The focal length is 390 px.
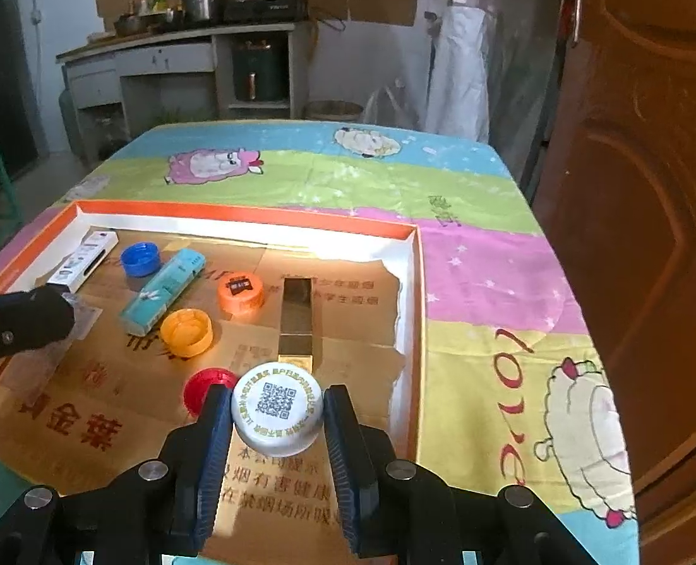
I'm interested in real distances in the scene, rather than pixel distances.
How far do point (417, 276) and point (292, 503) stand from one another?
148 millimetres

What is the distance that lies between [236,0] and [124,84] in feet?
2.22

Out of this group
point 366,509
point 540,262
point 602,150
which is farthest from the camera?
point 602,150

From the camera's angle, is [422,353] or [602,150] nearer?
[422,353]

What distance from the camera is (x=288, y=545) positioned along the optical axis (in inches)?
5.50

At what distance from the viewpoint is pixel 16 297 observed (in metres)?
0.13

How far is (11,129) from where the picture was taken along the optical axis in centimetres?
174.4

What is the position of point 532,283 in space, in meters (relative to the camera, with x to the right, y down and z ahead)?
(0.151, 0.000, 0.293)

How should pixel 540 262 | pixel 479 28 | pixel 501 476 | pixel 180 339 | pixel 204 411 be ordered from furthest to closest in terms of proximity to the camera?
pixel 479 28 > pixel 540 262 > pixel 180 339 > pixel 501 476 > pixel 204 411

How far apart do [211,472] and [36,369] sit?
19.1 cm

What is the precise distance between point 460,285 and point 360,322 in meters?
0.09

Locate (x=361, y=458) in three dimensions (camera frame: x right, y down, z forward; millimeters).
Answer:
(4, 40, 84)

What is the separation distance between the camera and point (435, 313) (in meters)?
0.26

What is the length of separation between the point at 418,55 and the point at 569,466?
6.553ft

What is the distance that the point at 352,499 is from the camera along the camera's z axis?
7.3cm

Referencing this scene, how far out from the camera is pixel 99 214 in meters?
0.29

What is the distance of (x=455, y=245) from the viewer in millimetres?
322

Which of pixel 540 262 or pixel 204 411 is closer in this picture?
pixel 204 411

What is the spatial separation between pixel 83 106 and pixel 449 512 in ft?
7.14

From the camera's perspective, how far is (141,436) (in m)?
0.17

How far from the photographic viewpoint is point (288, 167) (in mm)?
413

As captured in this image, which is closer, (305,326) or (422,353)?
(422,353)

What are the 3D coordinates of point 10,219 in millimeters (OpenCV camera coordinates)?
(-1523, -314, 1275)
